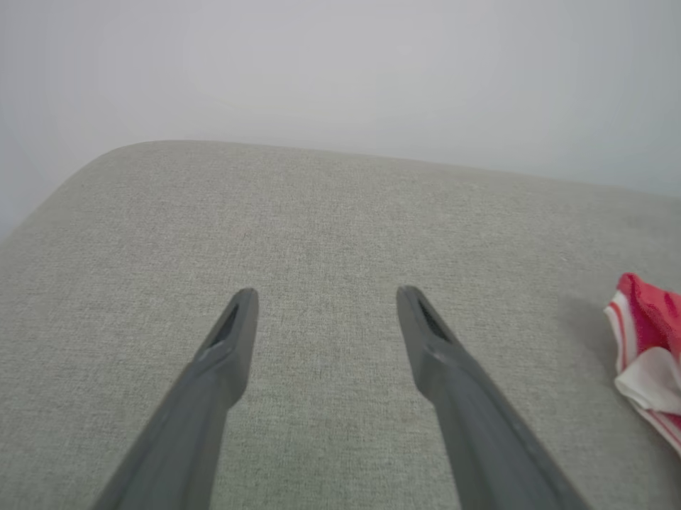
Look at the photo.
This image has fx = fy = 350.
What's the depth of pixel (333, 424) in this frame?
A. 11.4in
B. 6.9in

B

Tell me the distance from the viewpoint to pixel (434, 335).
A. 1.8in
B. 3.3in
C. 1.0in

B

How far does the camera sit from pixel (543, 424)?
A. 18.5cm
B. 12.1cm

A

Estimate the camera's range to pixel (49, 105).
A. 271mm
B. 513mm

B

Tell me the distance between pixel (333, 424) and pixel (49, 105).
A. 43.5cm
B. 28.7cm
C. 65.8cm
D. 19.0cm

C

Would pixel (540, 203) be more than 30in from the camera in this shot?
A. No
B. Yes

A

